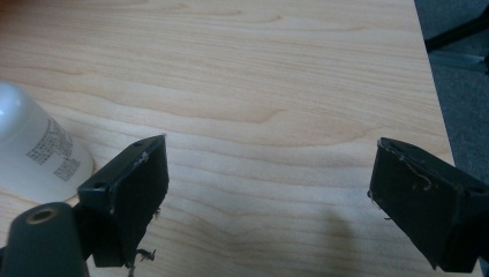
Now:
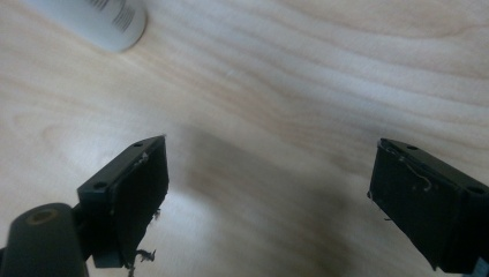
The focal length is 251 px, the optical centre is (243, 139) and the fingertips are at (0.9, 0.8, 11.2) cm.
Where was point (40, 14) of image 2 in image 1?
out of view
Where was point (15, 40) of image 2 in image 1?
out of view
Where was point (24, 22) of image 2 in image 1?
out of view
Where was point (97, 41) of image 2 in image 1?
[38, 192]
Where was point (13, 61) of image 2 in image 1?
out of view
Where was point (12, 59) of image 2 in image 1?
out of view
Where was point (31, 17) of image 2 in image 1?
out of view
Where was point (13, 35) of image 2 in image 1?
out of view
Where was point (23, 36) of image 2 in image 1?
out of view
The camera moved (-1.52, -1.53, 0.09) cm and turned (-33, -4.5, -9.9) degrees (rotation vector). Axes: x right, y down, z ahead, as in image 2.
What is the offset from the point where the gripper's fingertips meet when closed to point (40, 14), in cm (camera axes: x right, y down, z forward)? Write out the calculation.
Same point in image 1: out of view, so can't triangulate
Depth ≈ 11.7 cm
Right of the camera = (x − centre x) × depth ÷ focal length = (40 − 243) × 11.7 ÷ 251 = -9.5 cm
Down from the camera = (y − centre y) × depth ÷ focal length = (14 − 139) × 11.7 ÷ 251 = -5.8 cm
From the fingertips = (right, down, depth) − fingertips = (-9.5, -5.8, 11.7) − (0.9, 0.8, 11.2) = (-10.4, -6.6, 0.5) cm
Between the fingers? no
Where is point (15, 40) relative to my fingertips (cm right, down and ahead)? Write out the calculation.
Same point in image 1: out of view, so can't triangulate
Depth ≈ 11.8 cm
Right of the camera = (x − centre x) × depth ÷ focal length = (15 − 243) × 11.8 ÷ 251 = -10.7 cm
Down from the camera = (y − centre y) × depth ÷ focal length = (40 − 139) × 11.8 ÷ 251 = -4.7 cm
From the fingertips = (right, down, depth) − fingertips = (-10.7, -4.7, 11.8) − (0.9, 0.8, 11.2) = (-11.6, -5.5, 0.6) cm
Between the fingers? no
